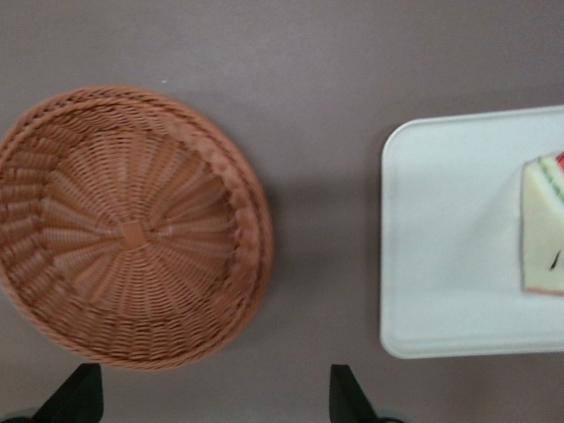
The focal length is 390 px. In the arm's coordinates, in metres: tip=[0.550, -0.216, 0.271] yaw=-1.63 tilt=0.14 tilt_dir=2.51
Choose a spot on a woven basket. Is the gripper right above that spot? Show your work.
Woven basket: at (125, 224)
Spot straight below the gripper: (250, 235)
Error right in the image ≈ -0.138 m
Error up in the image ≈ 0.002 m
Image right, in the arm's axes = (cos(yaw), sin(yaw)) = (cos(-1.63), sin(-1.63)) = (-0.059, -0.998)
Image up, in the arm's axes = (-sin(yaw), cos(yaw)) = (0.998, -0.059)
Move = error right × image right + error up × image up = -0.138 × (-0.059, -0.998) + 0.002 × (0.998, -0.059) = (0.010, 0.138) m
Target = tip + move = (0.550, -0.216) + (0.010, 0.138) = (0.560, -0.078) m
Distance to move = √(0.010² + 0.138²) = 0.138 m
Lined up (within 0.02 m)? 0.138 ≥ 0.02, so no
